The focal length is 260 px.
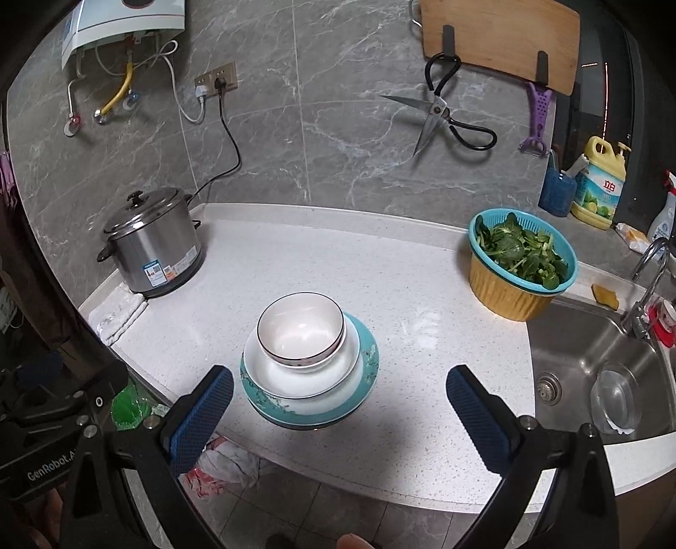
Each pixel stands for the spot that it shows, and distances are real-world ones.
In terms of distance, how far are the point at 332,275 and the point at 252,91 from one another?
1.871 feet

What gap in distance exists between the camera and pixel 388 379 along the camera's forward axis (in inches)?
15.58

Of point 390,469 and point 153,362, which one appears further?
point 153,362

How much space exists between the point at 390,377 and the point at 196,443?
0.362m

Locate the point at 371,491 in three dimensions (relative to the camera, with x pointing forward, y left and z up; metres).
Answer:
(0.266, -0.045, -0.265)

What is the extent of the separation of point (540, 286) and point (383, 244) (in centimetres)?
41.5

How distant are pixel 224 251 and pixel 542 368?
3.447 ft

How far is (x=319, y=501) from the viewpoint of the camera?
0.923m

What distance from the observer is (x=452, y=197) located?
22.67 inches

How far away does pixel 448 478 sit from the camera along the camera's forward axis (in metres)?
0.262

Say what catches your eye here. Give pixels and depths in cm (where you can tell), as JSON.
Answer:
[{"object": "sink", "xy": [592, 362]}, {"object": "steel rice cooker", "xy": [150, 240], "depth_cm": 48.1}, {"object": "cutting board", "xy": [499, 38]}, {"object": "white shallow dish", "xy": [333, 372], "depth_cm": 36.9}, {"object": "teal patterned plate", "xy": [363, 388], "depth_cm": 35.0}]

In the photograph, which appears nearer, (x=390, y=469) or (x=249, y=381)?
(x=390, y=469)

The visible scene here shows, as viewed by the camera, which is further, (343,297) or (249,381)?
(343,297)

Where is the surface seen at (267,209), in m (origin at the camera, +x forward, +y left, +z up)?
(0.760, 0.220, 0.258)

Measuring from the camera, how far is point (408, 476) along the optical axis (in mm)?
274

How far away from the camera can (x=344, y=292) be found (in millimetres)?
551

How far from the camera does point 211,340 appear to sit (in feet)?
1.531

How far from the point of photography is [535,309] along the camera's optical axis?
42.4 cm
